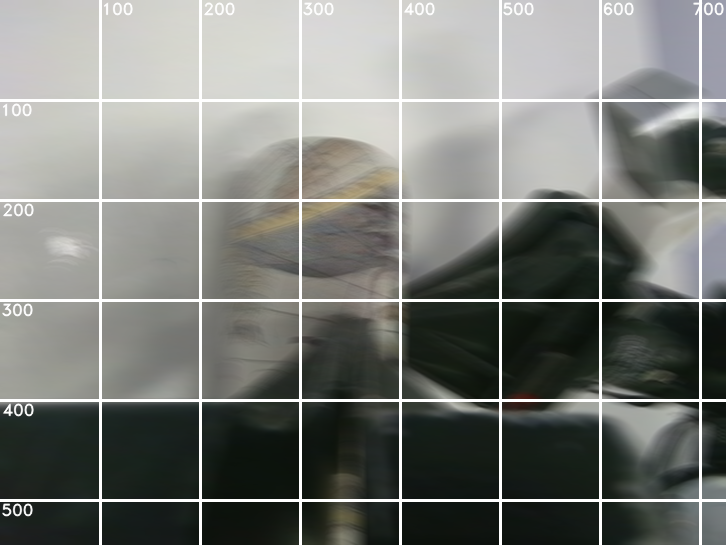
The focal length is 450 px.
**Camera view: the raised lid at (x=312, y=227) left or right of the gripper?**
Left.

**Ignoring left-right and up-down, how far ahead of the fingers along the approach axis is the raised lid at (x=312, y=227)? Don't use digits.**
Three centimetres.

